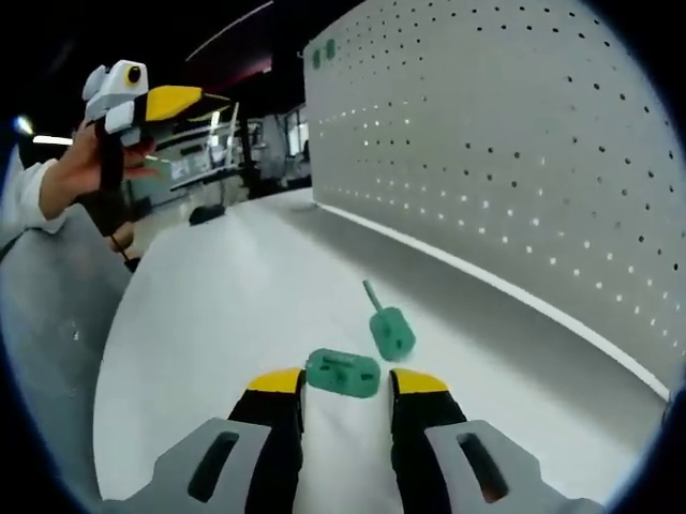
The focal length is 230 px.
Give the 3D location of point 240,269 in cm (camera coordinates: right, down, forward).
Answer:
(-12.4, 0.5, 24.5)

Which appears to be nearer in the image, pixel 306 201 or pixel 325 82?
pixel 325 82

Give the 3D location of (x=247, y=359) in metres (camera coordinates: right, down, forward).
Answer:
(-0.068, 0.064, 0.134)

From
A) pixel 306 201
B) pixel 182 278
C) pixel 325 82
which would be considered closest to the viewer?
pixel 182 278

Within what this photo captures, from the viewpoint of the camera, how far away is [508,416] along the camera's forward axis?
81mm

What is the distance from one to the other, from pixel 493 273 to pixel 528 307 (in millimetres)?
50

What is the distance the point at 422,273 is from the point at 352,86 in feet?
0.91

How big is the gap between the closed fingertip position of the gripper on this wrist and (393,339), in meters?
0.02

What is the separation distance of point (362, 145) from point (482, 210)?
0.19 m

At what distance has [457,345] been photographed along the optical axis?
13.6 cm

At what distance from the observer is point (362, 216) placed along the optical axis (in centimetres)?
34.5

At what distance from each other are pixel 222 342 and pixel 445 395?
0.15 metres

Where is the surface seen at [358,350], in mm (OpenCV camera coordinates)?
(7, 56, 141)

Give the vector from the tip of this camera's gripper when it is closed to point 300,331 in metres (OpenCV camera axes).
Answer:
(-0.045, -0.007, 0.031)

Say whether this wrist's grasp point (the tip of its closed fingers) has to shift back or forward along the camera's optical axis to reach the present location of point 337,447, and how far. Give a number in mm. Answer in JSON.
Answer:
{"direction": "back", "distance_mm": 44}

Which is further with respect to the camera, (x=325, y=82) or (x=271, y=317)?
(x=325, y=82)

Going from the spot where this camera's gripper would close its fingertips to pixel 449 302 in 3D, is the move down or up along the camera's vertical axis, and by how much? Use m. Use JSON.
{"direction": "up", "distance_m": 0.024}

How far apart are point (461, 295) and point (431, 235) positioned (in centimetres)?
8.6

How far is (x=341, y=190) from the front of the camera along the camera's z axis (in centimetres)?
37.2

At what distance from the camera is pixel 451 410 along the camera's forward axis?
6.8 cm

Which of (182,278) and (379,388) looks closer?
(379,388)

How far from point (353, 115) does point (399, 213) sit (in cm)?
16.3

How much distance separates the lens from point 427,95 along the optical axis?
0.17 metres

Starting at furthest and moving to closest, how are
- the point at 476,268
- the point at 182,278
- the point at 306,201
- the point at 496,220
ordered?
the point at 306,201, the point at 182,278, the point at 476,268, the point at 496,220

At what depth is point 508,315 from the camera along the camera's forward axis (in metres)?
0.15

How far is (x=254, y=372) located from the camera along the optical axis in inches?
4.94

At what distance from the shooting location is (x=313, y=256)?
0.26 m
